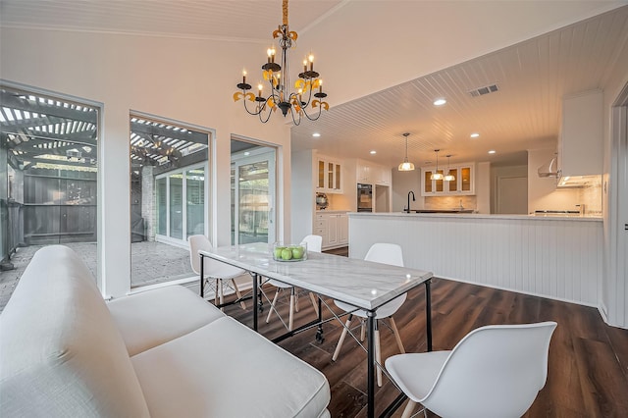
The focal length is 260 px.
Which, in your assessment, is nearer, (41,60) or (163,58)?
(41,60)

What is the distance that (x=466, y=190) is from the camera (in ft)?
24.1

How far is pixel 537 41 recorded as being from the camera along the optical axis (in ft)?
7.05

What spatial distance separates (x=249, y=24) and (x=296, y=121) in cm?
133

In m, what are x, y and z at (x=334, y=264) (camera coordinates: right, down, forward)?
(0.15, 0.42, 1.96)

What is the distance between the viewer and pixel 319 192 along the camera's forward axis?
6660mm

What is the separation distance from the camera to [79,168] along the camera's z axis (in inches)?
96.7

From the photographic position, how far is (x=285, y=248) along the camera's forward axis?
2.05 meters

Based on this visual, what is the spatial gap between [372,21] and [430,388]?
3463 millimetres

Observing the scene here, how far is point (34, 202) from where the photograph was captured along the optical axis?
2242 mm

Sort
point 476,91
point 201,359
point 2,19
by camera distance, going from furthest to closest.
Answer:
1. point 476,91
2. point 2,19
3. point 201,359

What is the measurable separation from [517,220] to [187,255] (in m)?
4.37

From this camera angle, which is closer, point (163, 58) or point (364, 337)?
point (364, 337)

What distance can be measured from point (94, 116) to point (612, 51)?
479cm

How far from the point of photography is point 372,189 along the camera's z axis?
7.79 metres

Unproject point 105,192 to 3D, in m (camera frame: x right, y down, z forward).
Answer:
(-1.97, -0.15, 2.46)

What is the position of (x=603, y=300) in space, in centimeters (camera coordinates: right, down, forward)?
(308, 97, 276)

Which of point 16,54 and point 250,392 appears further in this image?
point 16,54

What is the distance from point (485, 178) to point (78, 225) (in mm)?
8541

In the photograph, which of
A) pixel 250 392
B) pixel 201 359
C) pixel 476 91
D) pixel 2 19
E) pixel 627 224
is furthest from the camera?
pixel 476 91

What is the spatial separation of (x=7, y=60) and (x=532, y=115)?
5.88 meters

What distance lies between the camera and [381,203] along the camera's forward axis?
8.66m

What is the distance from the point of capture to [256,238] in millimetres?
4355
